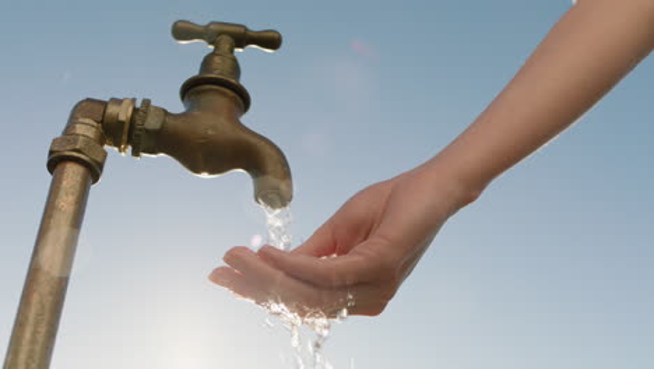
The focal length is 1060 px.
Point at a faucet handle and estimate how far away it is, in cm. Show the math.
Pixel: (229, 31)
Edge pixels: (172, 28), (281, 41)
Span in the image = √((281 − 172)² + (41 − 28)²) = 110 px
Actual span ≈ 7.6 cm
Distance from the camera = focal length × actual span / span in the image = 1060 × 7.6 / 110 = 73.2 cm
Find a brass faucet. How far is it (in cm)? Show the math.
Pixel: (208, 118)
Edge pixels: (172, 30), (289, 200)
Span in the image = √((289 − 172)² + (200 − 30)²) = 206 px
Actual span ≈ 13.0 cm
Distance from the camera = focal length × actual span / span in the image = 1060 × 13.0 / 206 = 66.9 cm
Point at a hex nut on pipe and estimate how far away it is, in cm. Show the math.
Pixel: (77, 153)
Edge pixels: (51, 147), (105, 158)
Span in the image = √((105 − 51)² + (158 − 147)²) = 55 px
Actual span ≈ 3.2 cm
Distance from the camera = focal length × actual span / span in the image = 1060 × 3.2 / 55 = 61.7 cm
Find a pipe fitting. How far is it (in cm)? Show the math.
Pixel: (81, 139)
Edge pixels: (53, 172), (94, 99)
Span in the image = √((94 − 53)² + (172 − 99)²) = 84 px
Actual span ≈ 4.8 cm
Distance from the camera = focal length × actual span / span in the image = 1060 × 4.8 / 84 = 60.6 cm
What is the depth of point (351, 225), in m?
0.53
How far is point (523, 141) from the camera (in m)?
0.49
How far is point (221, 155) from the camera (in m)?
0.67
